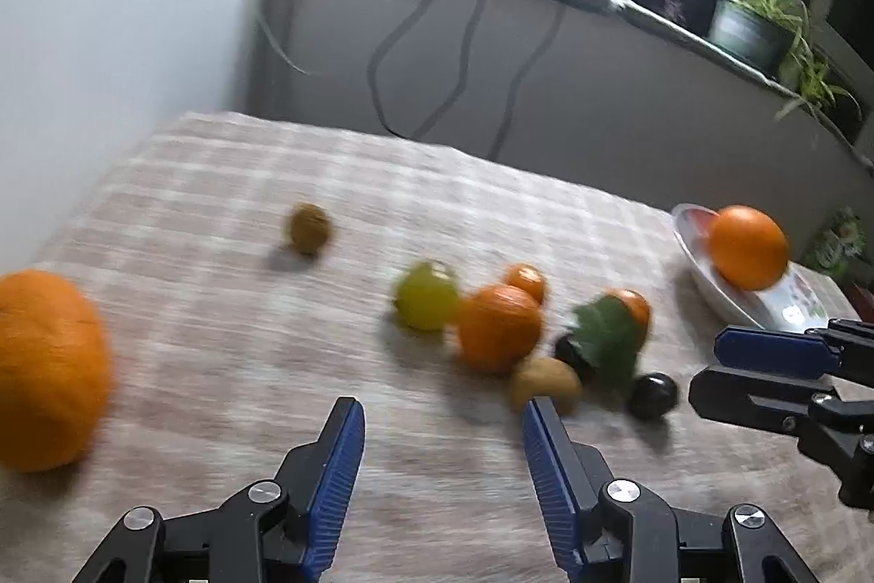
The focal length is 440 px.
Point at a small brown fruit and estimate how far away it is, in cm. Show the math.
Pixel: (308, 229)
Endpoints: (297, 253), (320, 207)
Apparent size = sqrt((320 - 297)^2 + (253 - 207)^2) = 51 px
Actual size ≈ 2.6 cm
Distance from the camera = focal length * actual size / apparent size = 440 * 2.6 / 51 = 22.4 cm
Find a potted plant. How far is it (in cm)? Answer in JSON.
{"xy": [756, 13], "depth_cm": 49.7}
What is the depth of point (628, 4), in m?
0.48
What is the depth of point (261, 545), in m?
0.06
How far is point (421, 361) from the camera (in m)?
0.19
